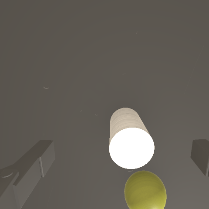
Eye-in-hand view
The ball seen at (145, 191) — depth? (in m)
Approx. 0.132m.

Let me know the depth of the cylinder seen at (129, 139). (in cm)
Approx. 10.1cm.

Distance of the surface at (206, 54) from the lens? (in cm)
Approx. 13.7cm.

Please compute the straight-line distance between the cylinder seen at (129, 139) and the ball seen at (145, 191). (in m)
Approx. 0.063m.

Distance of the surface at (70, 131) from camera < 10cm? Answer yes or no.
No.

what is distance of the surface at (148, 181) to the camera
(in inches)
Approx. 5.4in.

